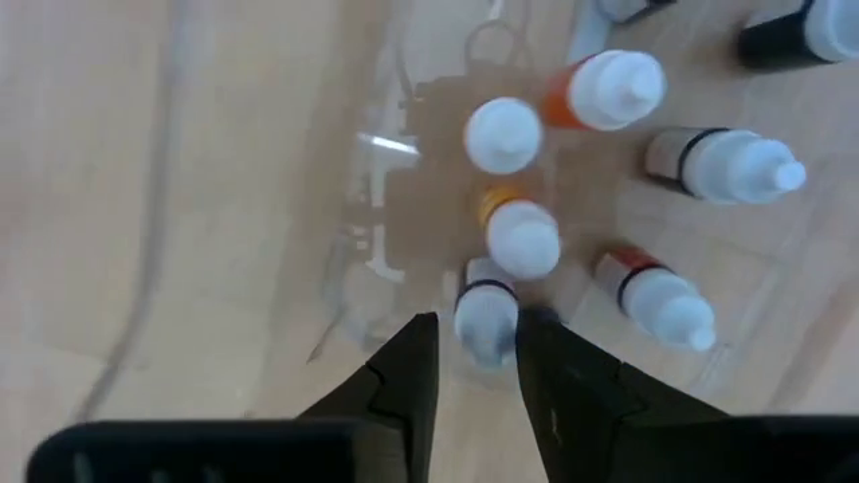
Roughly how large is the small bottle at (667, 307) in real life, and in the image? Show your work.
Real size ≈ 4.0 cm
Endpoints: (601, 260), (714, 340)
Size in the image = sqrt((714 - 601)^2 + (340 - 260)^2) = 138 px
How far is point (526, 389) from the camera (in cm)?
9.5
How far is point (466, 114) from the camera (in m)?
0.132
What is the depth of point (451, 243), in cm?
14.4
